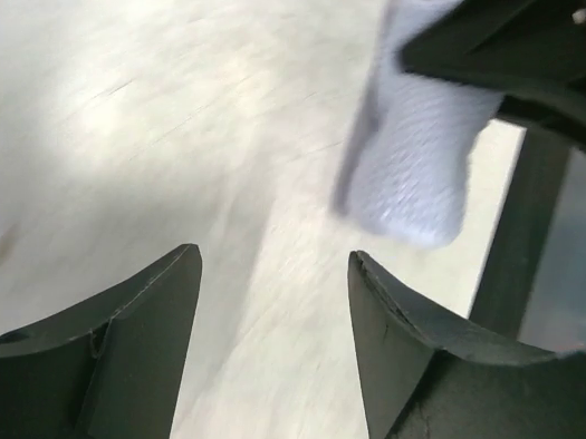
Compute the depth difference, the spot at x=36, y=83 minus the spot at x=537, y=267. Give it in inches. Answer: -13.3
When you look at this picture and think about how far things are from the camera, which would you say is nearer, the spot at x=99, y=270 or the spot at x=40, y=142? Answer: spot at x=40, y=142
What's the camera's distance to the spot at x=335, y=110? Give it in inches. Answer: 8.5
